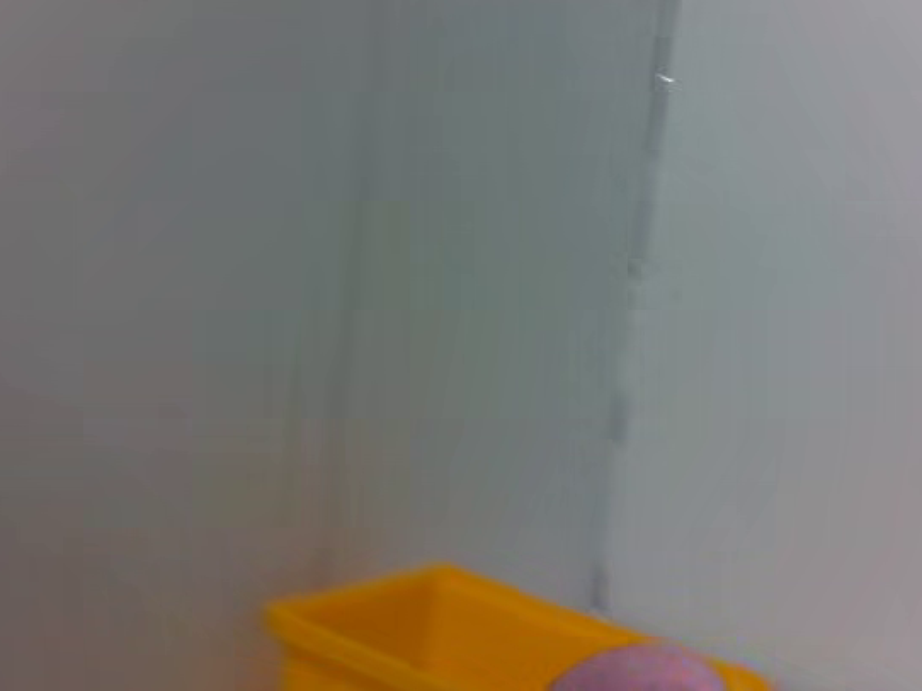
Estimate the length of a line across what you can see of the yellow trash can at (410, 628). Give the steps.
True size ~ 17.3 cm
Edge pixels: (269, 628), (618, 628)
Size in the image = 618 - 269 = 349 px
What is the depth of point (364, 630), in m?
0.52
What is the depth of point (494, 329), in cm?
66.5
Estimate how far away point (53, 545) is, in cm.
39.8
